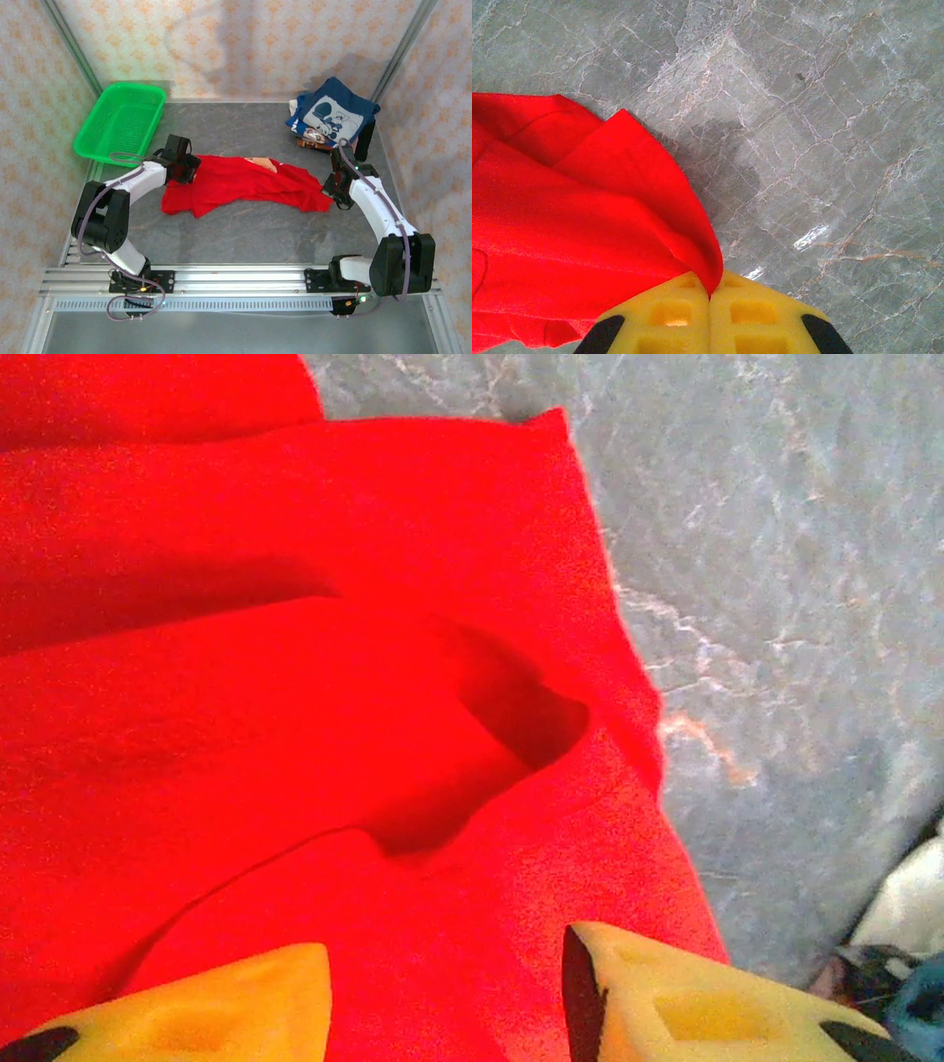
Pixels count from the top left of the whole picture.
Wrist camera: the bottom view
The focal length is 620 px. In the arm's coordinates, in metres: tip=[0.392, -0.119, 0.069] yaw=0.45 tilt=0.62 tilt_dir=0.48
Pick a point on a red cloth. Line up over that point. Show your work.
Red cloth: pixel (257, 729)
Going straight down, the gripper lands at: (302, 806)
Error right in the image ≈ -0.007 m
Error up in the image ≈ 0.021 m
Image right, in the arm's axes = (cos(yaw), sin(yaw)) = (cos(0.45), sin(0.45)) = (0.900, 0.435)
Image up, in the arm's axes = (-sin(yaw), cos(yaw)) = (-0.435, 0.900)
Move = error right · image right + error up · image up = -0.007 · (0.900, 0.435) + 0.021 · (-0.435, 0.900) = (-0.015, 0.016) m
Target = tip + move = (0.392, -0.119) + (-0.015, 0.016) = (0.377, -0.103) m
Length of the move = √((-0.015)² + 0.016²) = 0.022 m
Lined up before the move (within 0.02 m)? 0.022 ≥ 0.02, so no
